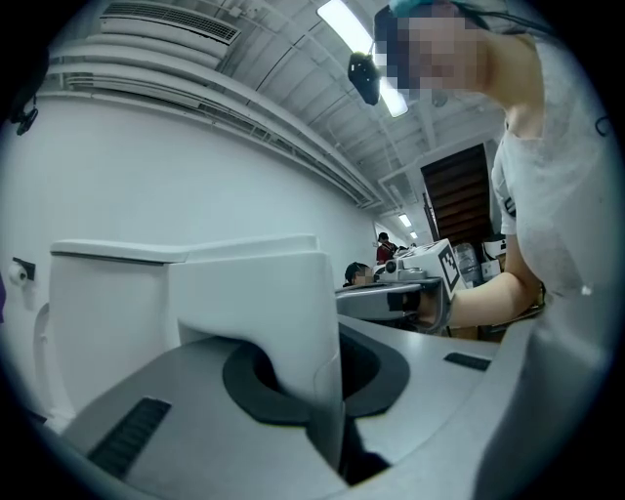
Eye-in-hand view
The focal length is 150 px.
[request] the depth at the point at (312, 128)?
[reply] Roughly 144.7 centimetres from the viewpoint.
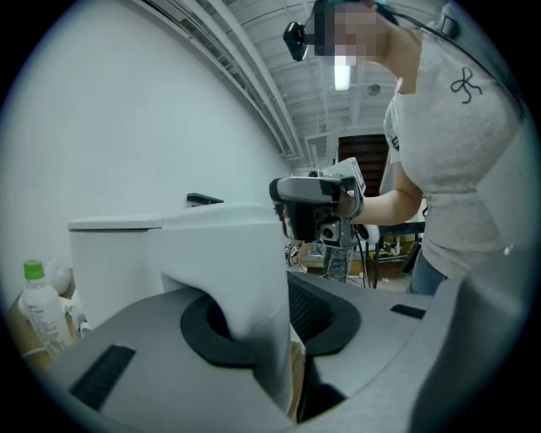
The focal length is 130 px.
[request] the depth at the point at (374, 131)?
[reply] Roughly 180.2 centimetres from the viewpoint.
